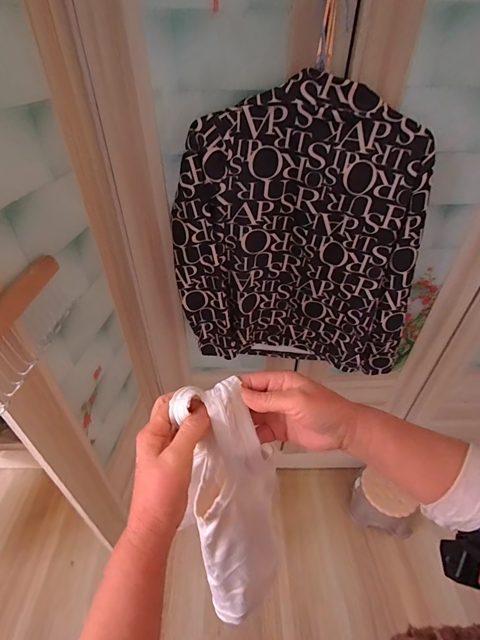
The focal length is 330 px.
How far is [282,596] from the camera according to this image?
100.6 cm

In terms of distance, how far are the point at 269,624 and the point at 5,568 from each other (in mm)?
833

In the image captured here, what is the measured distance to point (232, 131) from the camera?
517mm

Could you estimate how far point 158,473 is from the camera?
263 millimetres

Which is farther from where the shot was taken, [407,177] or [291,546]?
[291,546]

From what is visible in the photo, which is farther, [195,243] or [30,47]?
[195,243]

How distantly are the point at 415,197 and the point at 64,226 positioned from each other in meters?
0.575

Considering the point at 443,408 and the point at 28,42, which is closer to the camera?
the point at 28,42

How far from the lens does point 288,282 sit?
0.730m

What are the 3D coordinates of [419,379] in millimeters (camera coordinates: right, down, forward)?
(514, 169, 956)

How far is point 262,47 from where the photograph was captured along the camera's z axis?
1.578 ft

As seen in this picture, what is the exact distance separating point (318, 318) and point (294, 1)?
54.1 cm

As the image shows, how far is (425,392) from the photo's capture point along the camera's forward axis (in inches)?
41.53

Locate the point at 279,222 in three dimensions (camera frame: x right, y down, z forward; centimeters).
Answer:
(7.6, -18.8, 63.6)

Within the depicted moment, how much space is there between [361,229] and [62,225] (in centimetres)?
50.4

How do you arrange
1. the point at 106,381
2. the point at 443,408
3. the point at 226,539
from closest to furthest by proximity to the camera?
1. the point at 226,539
2. the point at 106,381
3. the point at 443,408

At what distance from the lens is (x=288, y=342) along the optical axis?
83.6 cm

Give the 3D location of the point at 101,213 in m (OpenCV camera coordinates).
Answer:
(-0.255, -0.196, 0.601)

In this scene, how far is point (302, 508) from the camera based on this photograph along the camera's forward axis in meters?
1.202

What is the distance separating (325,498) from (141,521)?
116.1 centimetres

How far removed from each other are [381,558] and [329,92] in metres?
1.322

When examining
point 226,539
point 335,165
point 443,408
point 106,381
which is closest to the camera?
point 226,539

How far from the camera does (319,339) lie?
0.798 metres
